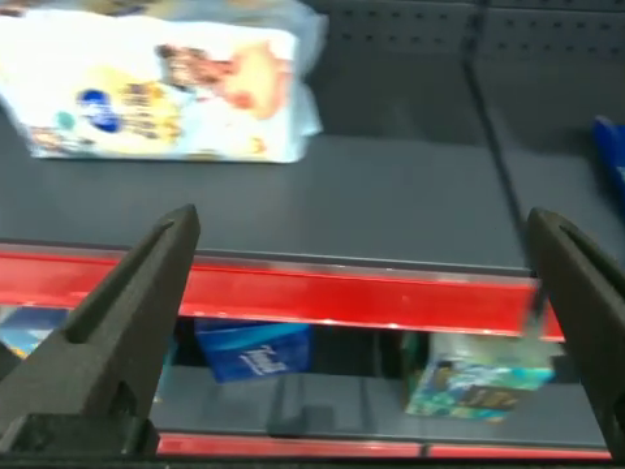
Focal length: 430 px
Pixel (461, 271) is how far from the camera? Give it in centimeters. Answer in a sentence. Pixel (461, 271) is at a depth of 28.0 centimeters.
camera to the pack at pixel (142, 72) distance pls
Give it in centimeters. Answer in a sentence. The range from the camera to the pack at pixel (142, 72) is 28.0 centimeters.
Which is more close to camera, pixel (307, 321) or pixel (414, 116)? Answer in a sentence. Of the two, pixel (307, 321) and pixel (414, 116), the one nearest the camera is pixel (307, 321).
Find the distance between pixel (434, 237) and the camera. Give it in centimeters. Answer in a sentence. The range from the camera to pixel (434, 237) is 29.7 centimeters.
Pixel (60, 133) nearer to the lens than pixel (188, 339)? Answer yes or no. Yes
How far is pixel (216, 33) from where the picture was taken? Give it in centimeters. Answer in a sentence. Along the camera's viewing axis, pixel (216, 33) is 26.5 centimeters out.
